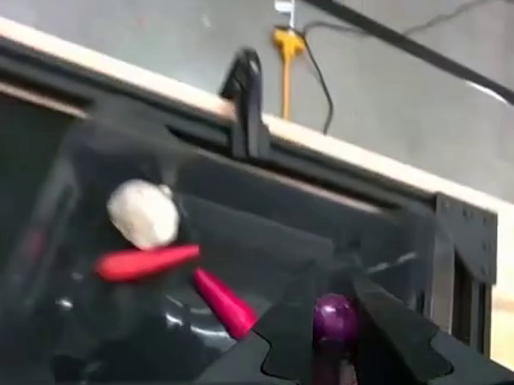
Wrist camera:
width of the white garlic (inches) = 1.4
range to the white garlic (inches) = 9.0
